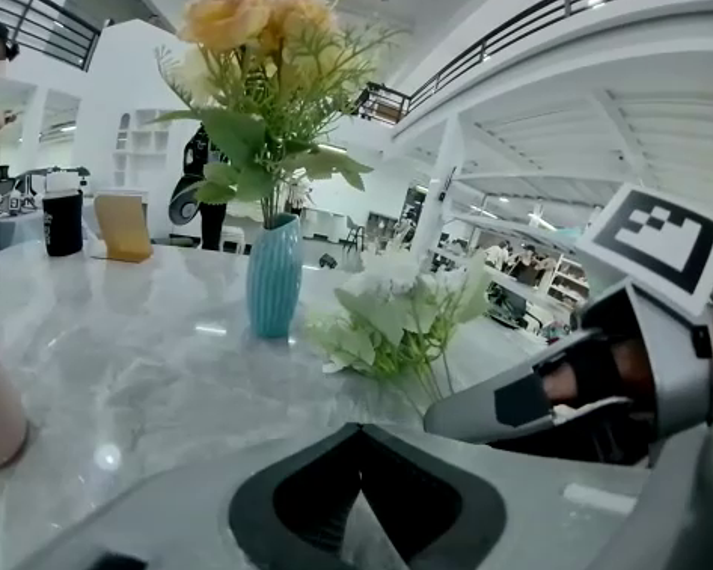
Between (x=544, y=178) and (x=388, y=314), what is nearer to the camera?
(x=388, y=314)

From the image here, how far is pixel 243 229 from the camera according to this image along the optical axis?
2.864 metres

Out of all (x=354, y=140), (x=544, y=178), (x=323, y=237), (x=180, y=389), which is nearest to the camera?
(x=180, y=389)

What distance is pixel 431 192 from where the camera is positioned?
261.0cm

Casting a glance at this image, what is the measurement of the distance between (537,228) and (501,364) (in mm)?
1569

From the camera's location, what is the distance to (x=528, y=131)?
2272mm

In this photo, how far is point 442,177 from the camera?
98.13 inches

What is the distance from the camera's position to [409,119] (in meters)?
3.539

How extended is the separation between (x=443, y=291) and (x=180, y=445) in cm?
21.1

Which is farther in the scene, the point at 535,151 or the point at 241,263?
the point at 535,151

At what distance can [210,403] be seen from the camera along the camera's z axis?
0.134m

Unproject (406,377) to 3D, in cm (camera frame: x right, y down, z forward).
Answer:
(5.1, 9.5, 21.9)

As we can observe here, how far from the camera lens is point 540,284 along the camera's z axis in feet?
5.555

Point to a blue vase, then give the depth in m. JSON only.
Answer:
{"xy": [273, 278], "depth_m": 0.205}

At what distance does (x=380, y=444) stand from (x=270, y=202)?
0.609ft

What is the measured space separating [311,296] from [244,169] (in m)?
0.254

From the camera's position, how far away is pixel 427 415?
0.381ft

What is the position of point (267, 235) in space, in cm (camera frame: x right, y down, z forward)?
(-7.9, -4.5, 19.7)
